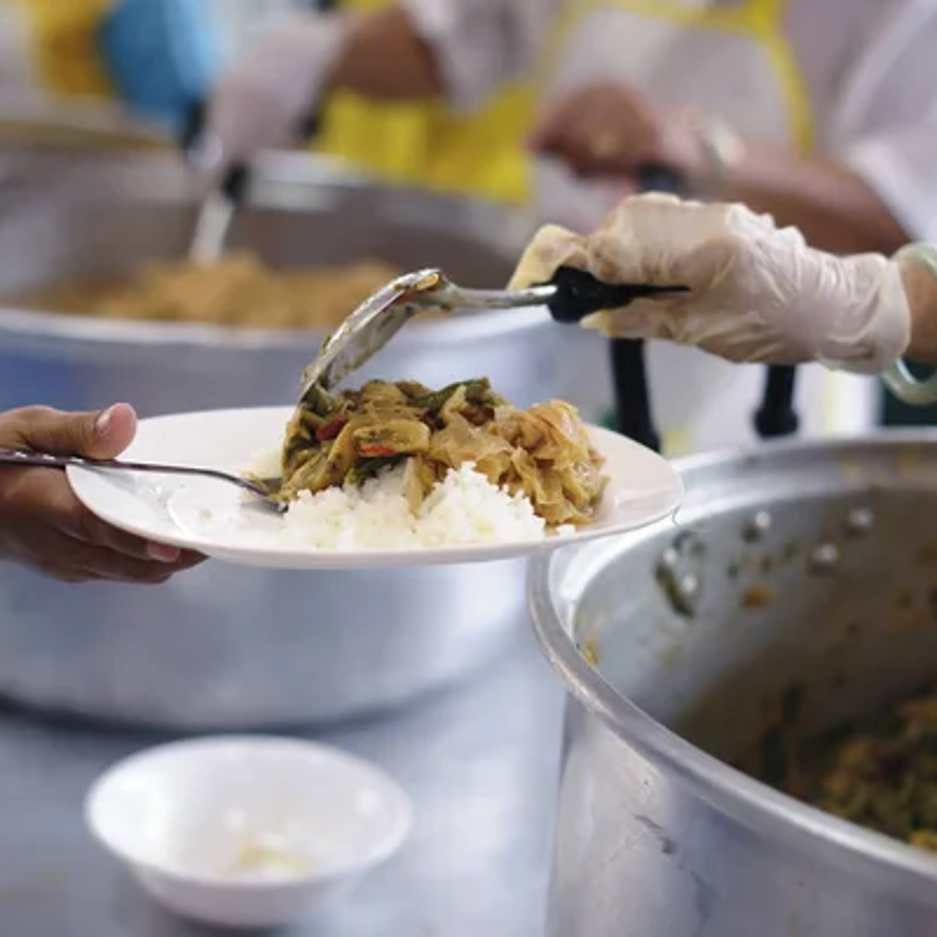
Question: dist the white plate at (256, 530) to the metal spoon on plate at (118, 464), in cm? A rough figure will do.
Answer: about 6 cm

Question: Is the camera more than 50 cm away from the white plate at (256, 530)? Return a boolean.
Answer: true

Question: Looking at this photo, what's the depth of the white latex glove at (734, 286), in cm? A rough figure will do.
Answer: about 98 cm

